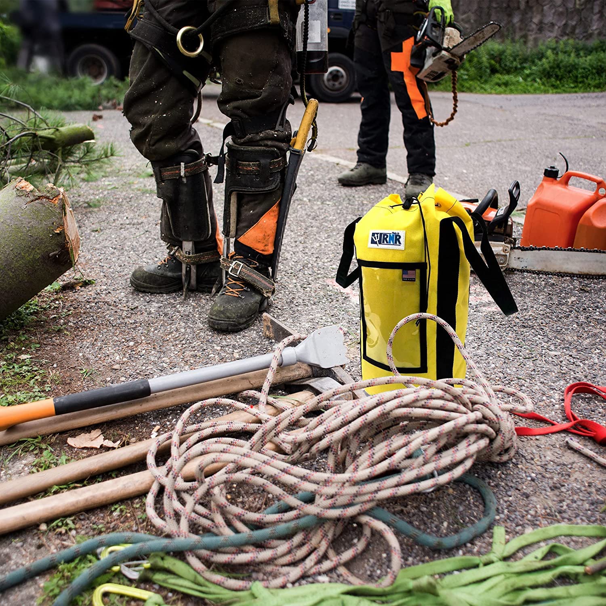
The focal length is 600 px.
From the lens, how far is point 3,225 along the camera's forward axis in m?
2.29

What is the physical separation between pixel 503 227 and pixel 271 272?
1234 millimetres

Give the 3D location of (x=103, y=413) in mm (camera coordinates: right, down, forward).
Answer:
(-611, 339, 1842)

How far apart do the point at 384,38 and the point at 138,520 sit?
3538 mm

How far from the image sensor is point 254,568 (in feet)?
4.47

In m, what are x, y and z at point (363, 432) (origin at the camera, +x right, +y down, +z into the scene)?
(0.15, 0.33, 1.52)

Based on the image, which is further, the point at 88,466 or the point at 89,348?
the point at 89,348

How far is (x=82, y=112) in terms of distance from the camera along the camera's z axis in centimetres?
856

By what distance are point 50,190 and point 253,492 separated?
1527mm

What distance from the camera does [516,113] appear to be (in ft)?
28.8

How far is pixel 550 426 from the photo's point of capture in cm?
185

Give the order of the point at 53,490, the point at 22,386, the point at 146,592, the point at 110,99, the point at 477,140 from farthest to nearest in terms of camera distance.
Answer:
the point at 110,99 > the point at 477,140 > the point at 22,386 > the point at 53,490 > the point at 146,592

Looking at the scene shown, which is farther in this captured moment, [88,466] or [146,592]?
[88,466]

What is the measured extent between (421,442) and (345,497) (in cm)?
22

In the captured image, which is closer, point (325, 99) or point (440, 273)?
point (440, 273)

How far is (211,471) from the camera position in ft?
5.16

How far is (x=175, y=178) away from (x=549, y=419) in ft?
5.79

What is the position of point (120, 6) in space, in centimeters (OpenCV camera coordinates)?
(-259, -422, 855)

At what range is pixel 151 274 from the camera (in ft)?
9.39

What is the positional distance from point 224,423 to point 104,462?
13.2 inches

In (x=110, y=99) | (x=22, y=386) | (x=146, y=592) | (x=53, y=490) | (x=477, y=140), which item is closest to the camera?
(x=146, y=592)

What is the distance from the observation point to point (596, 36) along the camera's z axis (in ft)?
43.0

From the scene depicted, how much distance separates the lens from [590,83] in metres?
11.6
